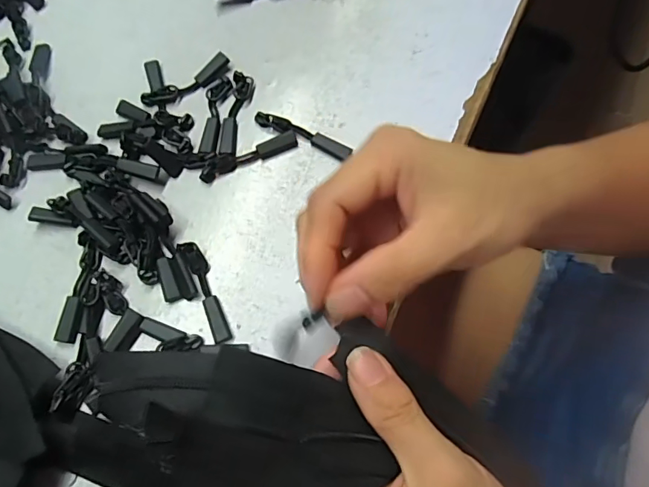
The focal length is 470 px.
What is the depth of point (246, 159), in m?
0.267
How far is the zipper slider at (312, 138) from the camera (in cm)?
27.4
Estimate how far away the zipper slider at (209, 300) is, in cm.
24.6
